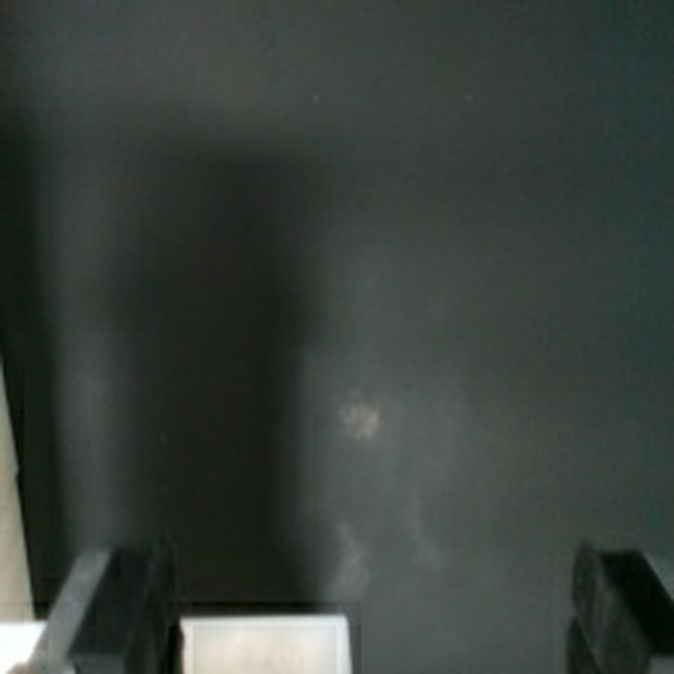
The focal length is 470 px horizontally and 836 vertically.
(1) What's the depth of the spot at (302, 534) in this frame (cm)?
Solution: About 18.9 cm
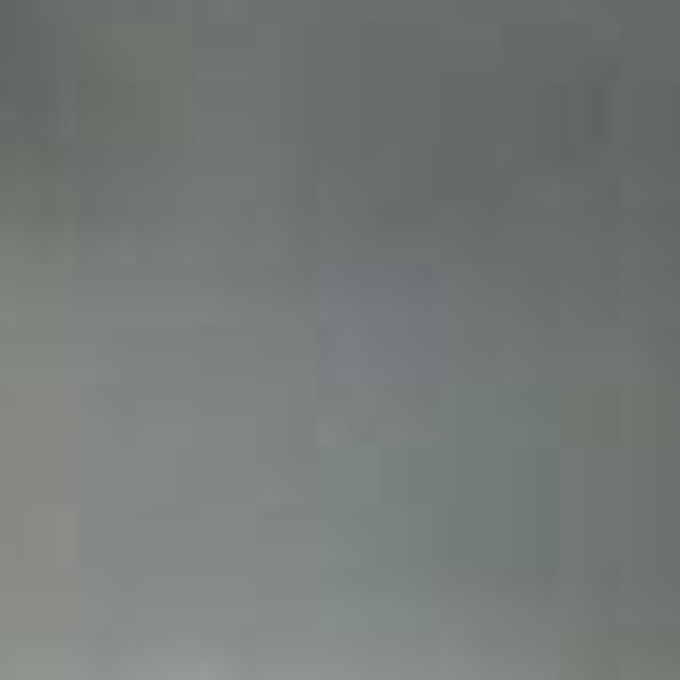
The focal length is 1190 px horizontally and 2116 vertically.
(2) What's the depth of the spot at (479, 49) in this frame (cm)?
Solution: About 12.2 cm
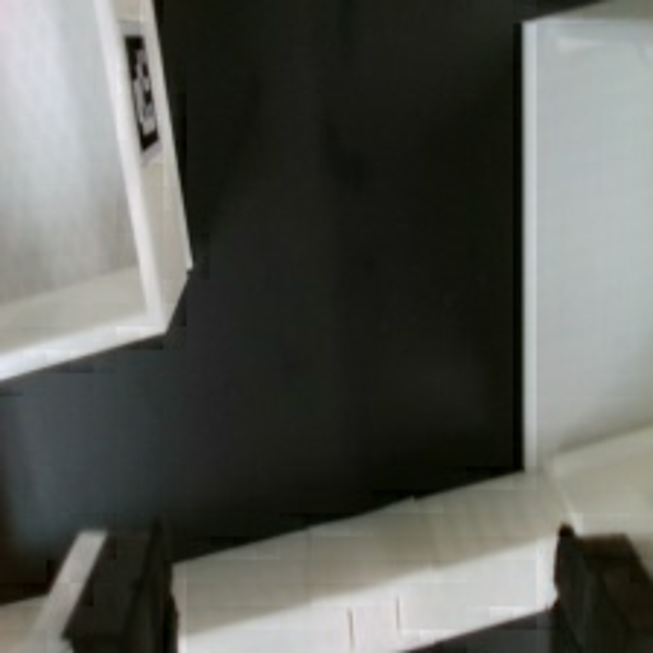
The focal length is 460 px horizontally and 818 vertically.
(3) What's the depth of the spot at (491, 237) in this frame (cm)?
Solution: About 19.8 cm
